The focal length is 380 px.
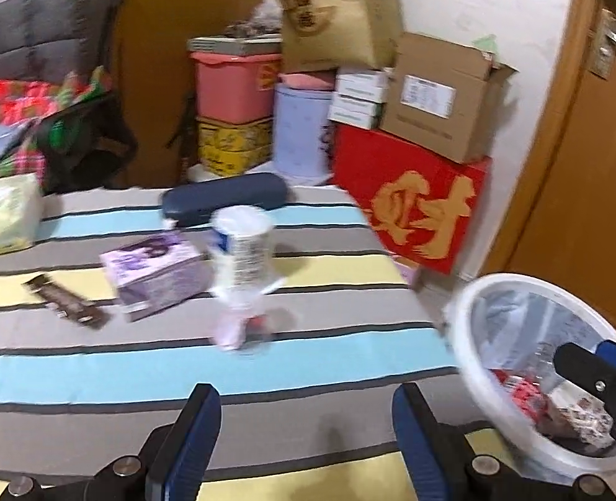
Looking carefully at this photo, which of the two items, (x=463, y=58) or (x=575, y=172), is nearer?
(x=463, y=58)

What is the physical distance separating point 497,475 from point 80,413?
0.229 m

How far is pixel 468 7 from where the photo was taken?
77.6 cm

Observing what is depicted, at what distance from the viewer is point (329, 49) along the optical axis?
81.8 centimetres

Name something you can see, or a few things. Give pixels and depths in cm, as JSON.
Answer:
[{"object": "striped bed", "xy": [66, 403], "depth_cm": 19.4}, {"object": "white paper cup", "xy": [243, 254], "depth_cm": 28.1}]

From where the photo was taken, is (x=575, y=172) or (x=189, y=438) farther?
(x=575, y=172)

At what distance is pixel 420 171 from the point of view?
0.883m

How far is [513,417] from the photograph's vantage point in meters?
0.219

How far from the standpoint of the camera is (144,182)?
3.441ft

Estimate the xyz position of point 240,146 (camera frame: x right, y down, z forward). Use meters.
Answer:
(-0.190, -0.297, 1.049)

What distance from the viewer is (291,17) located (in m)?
0.814

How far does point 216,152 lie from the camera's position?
3.544 feet

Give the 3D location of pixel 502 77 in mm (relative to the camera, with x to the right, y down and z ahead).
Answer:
(429, -399, 712)

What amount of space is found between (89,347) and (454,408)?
0.860 feet

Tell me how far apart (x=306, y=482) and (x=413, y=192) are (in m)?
0.828

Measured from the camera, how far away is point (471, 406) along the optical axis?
0.773 feet

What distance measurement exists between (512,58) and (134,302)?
976 mm

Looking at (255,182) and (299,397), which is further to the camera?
(255,182)
